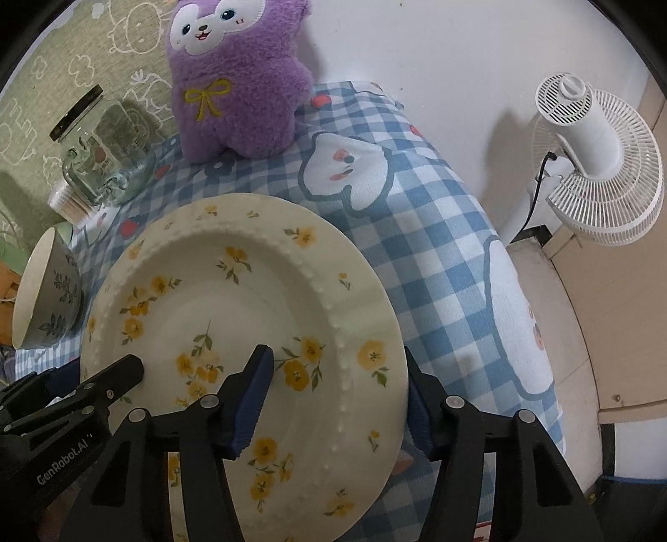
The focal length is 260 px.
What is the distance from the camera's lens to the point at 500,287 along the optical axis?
12.5 centimetres

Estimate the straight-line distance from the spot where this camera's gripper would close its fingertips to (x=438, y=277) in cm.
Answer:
7.2

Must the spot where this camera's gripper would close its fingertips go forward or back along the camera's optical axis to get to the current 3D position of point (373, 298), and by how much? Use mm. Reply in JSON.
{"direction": "back", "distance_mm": 27}

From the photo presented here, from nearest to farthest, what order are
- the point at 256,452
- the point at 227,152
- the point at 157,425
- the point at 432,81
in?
the point at 157,425
the point at 256,452
the point at 227,152
the point at 432,81

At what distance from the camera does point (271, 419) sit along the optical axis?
111mm

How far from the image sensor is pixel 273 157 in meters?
0.192

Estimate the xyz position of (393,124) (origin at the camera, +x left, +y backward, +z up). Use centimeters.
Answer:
(-5.6, -19.2, 14.6)

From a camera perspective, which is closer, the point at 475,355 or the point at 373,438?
the point at 373,438

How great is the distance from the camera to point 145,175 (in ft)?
0.684

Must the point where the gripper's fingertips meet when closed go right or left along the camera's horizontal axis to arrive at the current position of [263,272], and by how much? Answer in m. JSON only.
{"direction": "left", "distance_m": 0.036}

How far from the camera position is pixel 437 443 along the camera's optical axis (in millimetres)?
62

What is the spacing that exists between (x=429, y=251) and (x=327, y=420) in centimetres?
10.5

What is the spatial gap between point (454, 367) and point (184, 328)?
0.508 ft

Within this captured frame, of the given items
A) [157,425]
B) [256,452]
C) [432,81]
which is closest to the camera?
[157,425]

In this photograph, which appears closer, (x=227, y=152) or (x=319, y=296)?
(x=319, y=296)

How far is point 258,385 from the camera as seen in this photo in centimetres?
9.4

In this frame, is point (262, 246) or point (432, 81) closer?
point (262, 246)

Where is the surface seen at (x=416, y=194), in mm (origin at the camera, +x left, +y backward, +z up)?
(-55, -153, 60)

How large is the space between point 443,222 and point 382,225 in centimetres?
3.9

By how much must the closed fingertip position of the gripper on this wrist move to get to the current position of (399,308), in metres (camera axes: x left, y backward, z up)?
(-0.035, -0.003, 0.025)

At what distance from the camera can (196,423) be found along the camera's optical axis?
0.064m

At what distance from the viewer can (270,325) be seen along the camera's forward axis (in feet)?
0.419

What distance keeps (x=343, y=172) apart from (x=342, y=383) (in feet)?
0.457

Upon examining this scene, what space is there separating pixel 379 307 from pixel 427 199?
0.092 m

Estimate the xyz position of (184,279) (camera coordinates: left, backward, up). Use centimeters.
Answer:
(9.1, -14.1, 0.5)

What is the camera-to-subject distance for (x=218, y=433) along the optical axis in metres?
0.065

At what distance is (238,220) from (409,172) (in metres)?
0.115
